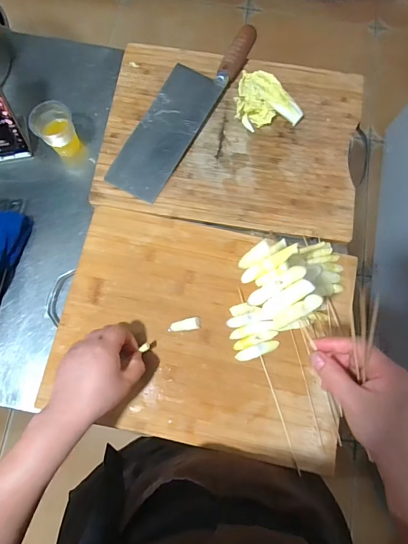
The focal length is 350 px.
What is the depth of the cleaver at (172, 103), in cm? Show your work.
Edge pixels: (248, 24), (134, 197)
Physical size ≈ 32.2 cm
Size in the image = √((248 − 134)² + (197 − 24)²) = 207 px
Distance = focal length × physical size / size in the image = 350 × 32.2 / 207 = 54.4 cm
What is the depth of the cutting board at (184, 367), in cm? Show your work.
Edge pixels: (48, 357), (337, 422)
Physical size ≈ 40.2 cm
Size in the image = √((337 − 48)² + (422 − 357)²) = 296 px
Distance = focal length × physical size / size in the image = 350 × 40.2 / 296 = 47.5 cm
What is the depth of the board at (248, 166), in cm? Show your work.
Edge pixels: (98, 158), (355, 194)
Physical size ≈ 40.1 cm
Size in the image = √((355 − 98)² + (194 − 158)²) = 260 px
Distance = focal length × physical size / size in the image = 350 × 40.1 / 260 = 54.0 cm
